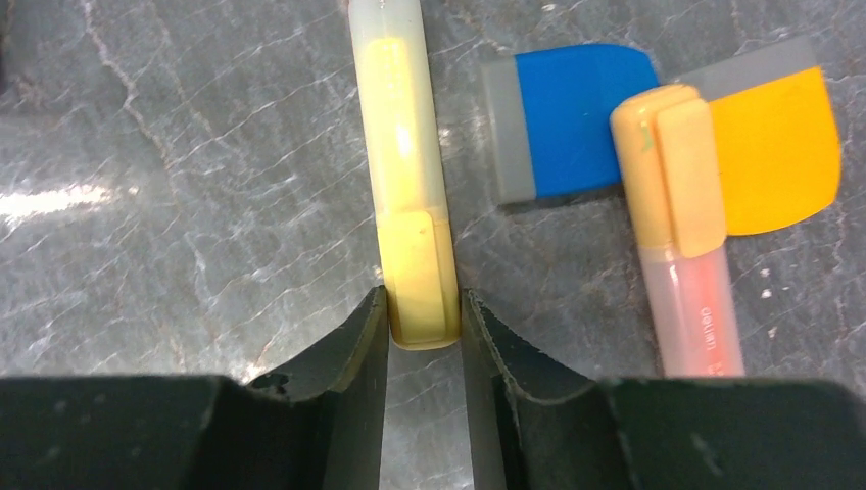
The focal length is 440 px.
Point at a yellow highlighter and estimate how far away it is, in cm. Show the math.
Pixel: (400, 153)
Edge pixels: (370, 177), (442, 168)
Size in pixels = √((442 − 370)² + (177 − 168)²) = 73 px
Actual size ≈ 2.3 cm
Distance from the camera = focal length × actual size / size in pixels = 440 × 2.3 / 73 = 13.9 cm
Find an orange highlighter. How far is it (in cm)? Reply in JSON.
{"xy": [679, 225], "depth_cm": 11.7}
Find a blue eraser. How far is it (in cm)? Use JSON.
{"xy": [573, 117], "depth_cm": 12.7}
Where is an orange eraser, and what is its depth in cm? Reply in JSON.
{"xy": [781, 153], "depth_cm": 12.5}
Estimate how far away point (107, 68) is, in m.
0.156
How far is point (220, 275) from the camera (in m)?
0.158
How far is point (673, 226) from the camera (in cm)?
11.8
